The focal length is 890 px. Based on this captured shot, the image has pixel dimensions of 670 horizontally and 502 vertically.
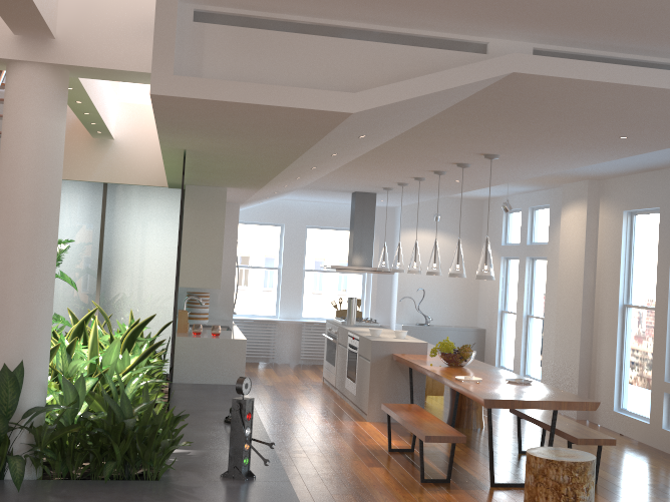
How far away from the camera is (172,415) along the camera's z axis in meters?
5.33

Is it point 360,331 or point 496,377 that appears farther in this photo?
point 360,331

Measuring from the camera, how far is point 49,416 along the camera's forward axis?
5.29 metres

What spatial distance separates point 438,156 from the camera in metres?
7.30

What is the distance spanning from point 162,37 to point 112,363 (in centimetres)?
281

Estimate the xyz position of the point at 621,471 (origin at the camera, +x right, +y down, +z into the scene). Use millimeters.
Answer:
(2391, 1842, 7371)

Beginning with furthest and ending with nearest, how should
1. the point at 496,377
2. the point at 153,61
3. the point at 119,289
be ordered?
the point at 119,289 > the point at 496,377 > the point at 153,61

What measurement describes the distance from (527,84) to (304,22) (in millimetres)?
1130

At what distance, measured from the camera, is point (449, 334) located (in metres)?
13.3

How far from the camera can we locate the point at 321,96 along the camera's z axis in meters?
3.90

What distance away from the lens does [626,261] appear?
9.36 meters

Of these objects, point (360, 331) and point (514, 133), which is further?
point (360, 331)

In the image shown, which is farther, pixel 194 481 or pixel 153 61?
pixel 194 481

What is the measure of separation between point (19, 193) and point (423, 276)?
30.9 feet

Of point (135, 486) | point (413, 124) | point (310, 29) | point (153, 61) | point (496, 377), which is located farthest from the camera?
point (496, 377)

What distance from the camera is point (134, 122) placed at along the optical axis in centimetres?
905

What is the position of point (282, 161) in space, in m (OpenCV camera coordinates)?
(-0.36, -0.61, 6.06)

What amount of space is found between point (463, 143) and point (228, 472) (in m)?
2.92

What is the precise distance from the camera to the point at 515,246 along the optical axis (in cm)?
1241

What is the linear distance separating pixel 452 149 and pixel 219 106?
3181 millimetres

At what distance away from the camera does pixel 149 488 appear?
470 centimetres

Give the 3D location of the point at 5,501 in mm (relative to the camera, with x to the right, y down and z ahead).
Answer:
(-1572, 1197, 4337)

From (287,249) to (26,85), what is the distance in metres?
9.16
